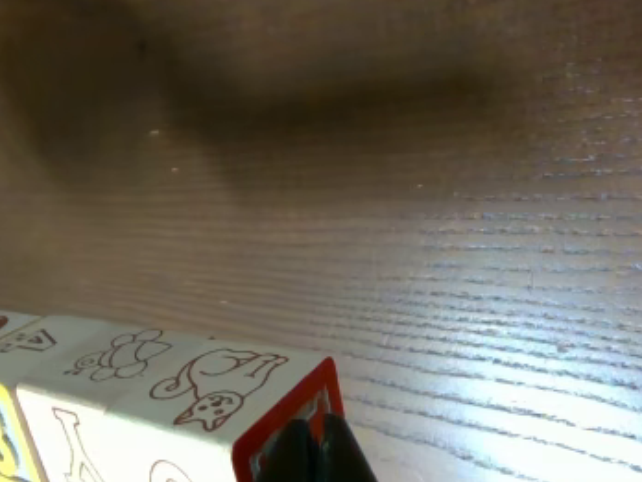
Q1. Estimate, in the real 3D scene, the distance from the spot at pixel (x=358, y=414) to the spot at pixel (x=279, y=69).
1) 12.7cm
2) 34.2cm
3) 20.9cm
4) 56.1cm
A1. 1) 12.7cm

Q2. Estimate, in the real 3D scene, the distance from the spot at pixel (x=611, y=52) to the spot at pixel (x=246, y=381).
1) 5.3cm
2) 3.4cm
3) 12.5cm
4) 8.1cm
A2. 3) 12.5cm

Q3. Estimate, in the real 3D scene, the distance from the spot at pixel (x=325, y=161) to the spot at pixel (x=246, y=361).
1) 3.6cm
2) 6.3cm
3) 11.0cm
A3. 3) 11.0cm

Q4. Estimate depth: the spot at pixel (x=325, y=161).
1) 20.6cm
2) 2.7cm
3) 5.4cm
4) 10.5cm
A4. 1) 20.6cm

Q5. closest to cam between the spot at pixel (x=279, y=69) and the spot at pixel (x=246, y=361)?
1) the spot at pixel (x=279, y=69)
2) the spot at pixel (x=246, y=361)
A5. 2) the spot at pixel (x=246, y=361)

Q6. Taking 21cm as the threshold, is the spot at pixel (x=246, y=381) beyond it from the camera?
1) Yes
2) No
A6. 2) No

Q7. What's the z-distance of the spot at pixel (x=358, y=414) from the camera?
1) 22.1cm
2) 12.6cm
3) 7.1cm
A7. 1) 22.1cm

Q8. For this image, determine the depth of the spot at pixel (x=152, y=324).
1) 12.3cm
2) 27.0cm
3) 5.6cm
A8. 2) 27.0cm

